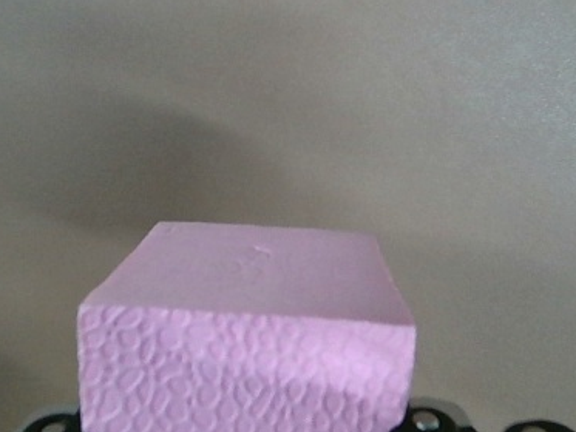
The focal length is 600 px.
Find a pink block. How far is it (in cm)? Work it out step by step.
Location: (247, 351)
Opposite edges: (79, 367), (411, 367)
Span in pixels = 411 - 79 = 332 px
Real span ≈ 6.0 cm
Distance from the camera = focal length · real span / span in pixels = 600 · 6.0 / 332 = 10.8 cm
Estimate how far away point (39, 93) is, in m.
0.295
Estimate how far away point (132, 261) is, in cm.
12.8
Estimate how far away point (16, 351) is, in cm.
32.0
